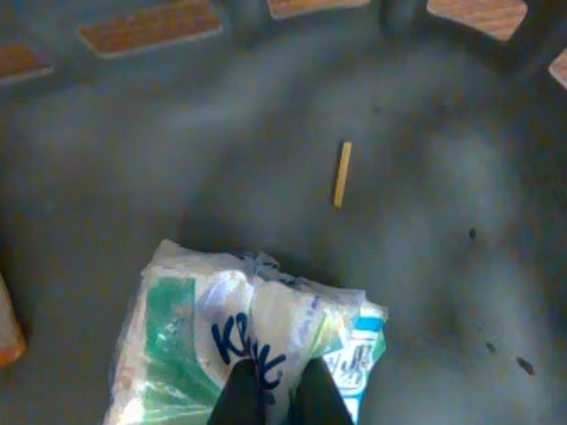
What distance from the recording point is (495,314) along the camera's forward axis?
11.3cm

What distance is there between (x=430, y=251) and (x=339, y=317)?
2.8 cm

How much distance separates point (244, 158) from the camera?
0.396ft

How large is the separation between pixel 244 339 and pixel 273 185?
0.120 ft

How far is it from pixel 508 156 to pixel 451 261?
0.025 metres

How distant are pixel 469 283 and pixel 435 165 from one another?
2.6cm

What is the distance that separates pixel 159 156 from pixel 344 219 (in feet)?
0.141

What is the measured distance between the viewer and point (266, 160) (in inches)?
4.73

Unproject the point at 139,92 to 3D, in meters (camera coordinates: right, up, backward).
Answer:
(-0.031, 0.026, -0.119)

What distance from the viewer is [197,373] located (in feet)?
0.335

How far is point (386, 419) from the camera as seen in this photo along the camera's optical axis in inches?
4.52

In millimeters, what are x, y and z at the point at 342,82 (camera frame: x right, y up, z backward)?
(13, 28, -117)

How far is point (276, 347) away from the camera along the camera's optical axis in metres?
0.094

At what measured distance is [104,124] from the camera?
0.122m

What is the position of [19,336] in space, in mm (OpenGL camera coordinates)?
(-59, -27, -123)

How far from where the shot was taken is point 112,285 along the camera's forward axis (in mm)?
123

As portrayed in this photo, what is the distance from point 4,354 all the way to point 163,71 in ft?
0.226

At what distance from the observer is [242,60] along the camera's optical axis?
116mm
